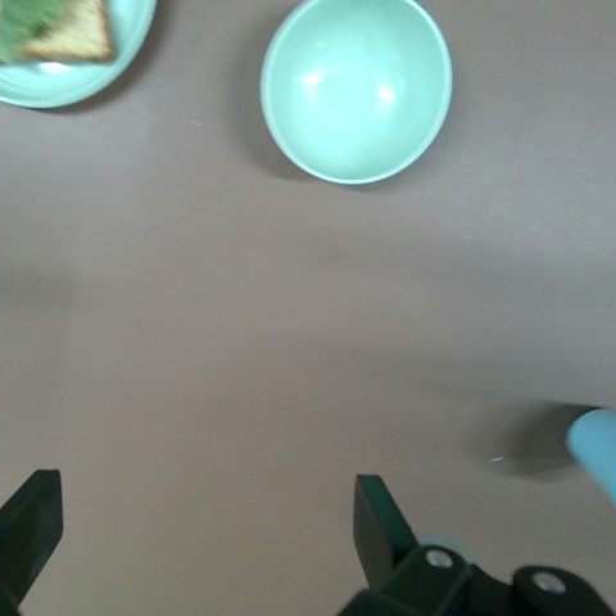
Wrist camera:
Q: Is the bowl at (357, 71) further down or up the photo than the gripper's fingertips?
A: up
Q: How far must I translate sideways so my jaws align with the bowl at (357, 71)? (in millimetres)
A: right: 103
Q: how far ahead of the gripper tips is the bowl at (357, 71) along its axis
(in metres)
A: 0.248
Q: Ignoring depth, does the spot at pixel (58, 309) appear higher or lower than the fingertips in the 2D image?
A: higher
